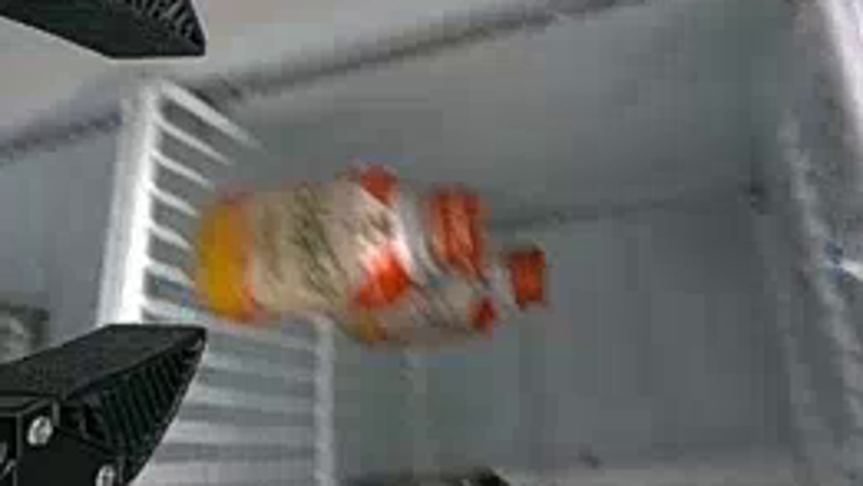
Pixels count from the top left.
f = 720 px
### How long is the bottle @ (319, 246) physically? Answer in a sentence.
In real life, the bottle @ (319, 246) is about 133 mm long.

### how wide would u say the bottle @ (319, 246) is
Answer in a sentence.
The bottle @ (319, 246) is approximately 56 mm in width.

